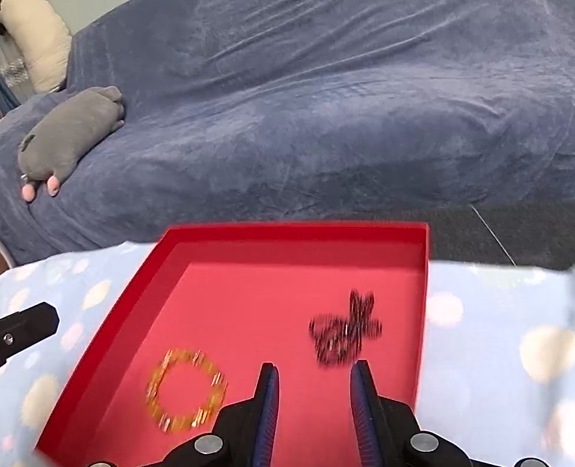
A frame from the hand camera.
relative depth the point at (49, 59) wrt the point at (13, 379) (millimeters) = 1007
relative depth the point at (144, 73) wrt the point at (398, 93) (millimeters) = 472
relative depth the point at (362, 61) wrt the point at (102, 381) (millimeters) = 671
depth reading for the point at (187, 208) (millimeters) = 861
range the point at (13, 379) to the point at (187, 208) (millimeters) = 595
